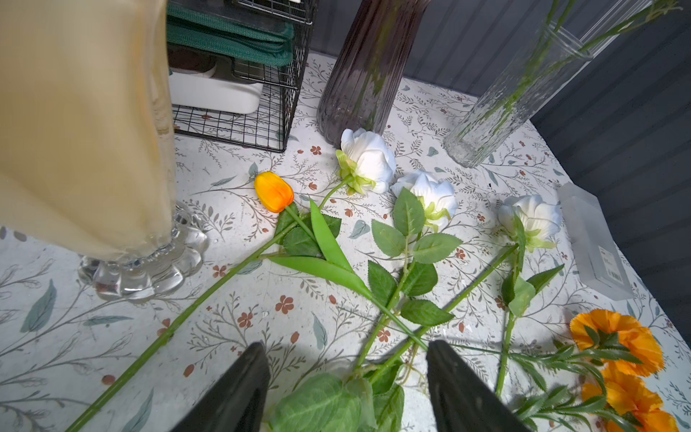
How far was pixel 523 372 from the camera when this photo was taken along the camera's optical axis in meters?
0.28

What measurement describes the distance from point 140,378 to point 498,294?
0.39 meters

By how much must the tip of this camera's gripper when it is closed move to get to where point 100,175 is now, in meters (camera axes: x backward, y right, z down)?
(-0.002, -0.098, -0.066)

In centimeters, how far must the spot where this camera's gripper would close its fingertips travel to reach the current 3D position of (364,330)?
16.2

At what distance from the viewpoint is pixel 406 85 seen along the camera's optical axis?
51.9 centimetres

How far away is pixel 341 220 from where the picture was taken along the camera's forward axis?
30.1 cm

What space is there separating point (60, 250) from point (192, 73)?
18.8cm

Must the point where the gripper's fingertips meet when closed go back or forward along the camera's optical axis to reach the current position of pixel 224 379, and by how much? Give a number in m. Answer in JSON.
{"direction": "back", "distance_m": 0.022}

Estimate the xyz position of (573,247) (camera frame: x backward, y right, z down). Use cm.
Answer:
(-42.6, 40.2, 5.2)

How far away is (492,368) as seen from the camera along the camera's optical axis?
0.887ft

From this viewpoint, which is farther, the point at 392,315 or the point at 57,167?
the point at 392,315

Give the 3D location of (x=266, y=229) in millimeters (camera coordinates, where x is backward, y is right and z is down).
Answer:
(-263, -86, 14)

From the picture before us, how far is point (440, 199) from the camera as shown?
31.1 centimetres

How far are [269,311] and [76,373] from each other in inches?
5.16

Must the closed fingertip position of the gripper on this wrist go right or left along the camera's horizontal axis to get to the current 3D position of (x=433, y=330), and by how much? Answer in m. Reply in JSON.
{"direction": "right", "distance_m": 0.098}

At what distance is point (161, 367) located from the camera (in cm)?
18.2

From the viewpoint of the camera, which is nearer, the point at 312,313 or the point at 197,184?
the point at 312,313

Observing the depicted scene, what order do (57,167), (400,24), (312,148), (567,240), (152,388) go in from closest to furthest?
(57,167) < (152,388) < (400,24) < (312,148) < (567,240)

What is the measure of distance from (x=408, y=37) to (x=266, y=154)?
20.5 cm

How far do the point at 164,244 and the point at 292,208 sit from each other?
12.1 centimetres

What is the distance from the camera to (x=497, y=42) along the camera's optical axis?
538 millimetres

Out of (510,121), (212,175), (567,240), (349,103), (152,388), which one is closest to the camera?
(152,388)

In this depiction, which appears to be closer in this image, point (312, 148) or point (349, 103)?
point (349, 103)

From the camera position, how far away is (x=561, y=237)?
0.43 m

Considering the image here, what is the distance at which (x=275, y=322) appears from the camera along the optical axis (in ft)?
0.73

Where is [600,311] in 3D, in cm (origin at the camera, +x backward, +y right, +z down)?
(-31.5, 33.3, 11.7)

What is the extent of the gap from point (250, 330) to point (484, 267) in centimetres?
30.8
